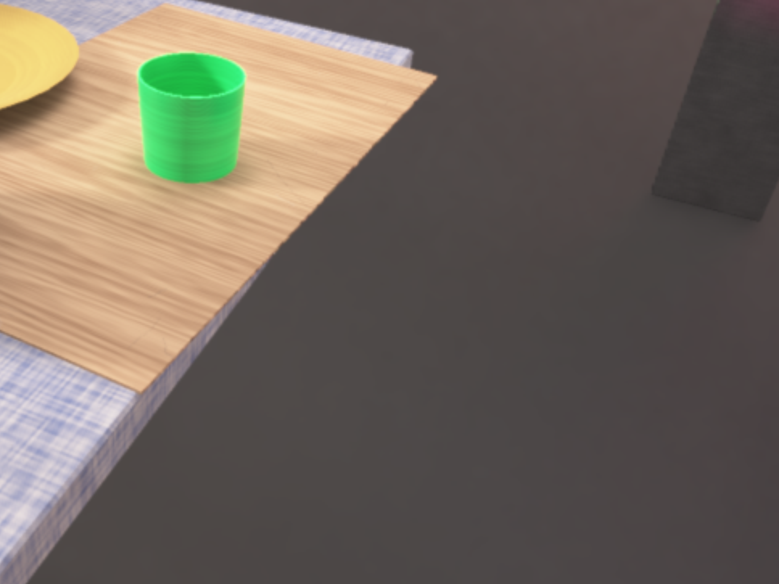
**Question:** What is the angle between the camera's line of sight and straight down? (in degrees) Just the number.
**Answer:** 52

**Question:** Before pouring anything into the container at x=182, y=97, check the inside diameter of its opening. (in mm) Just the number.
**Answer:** 68

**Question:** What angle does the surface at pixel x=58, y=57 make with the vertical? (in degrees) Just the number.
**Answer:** 65

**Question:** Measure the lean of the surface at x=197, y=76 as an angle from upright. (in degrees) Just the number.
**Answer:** 2

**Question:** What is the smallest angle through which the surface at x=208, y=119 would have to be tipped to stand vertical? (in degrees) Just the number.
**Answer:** 3

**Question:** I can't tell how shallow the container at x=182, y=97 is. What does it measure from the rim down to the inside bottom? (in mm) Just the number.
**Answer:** 62

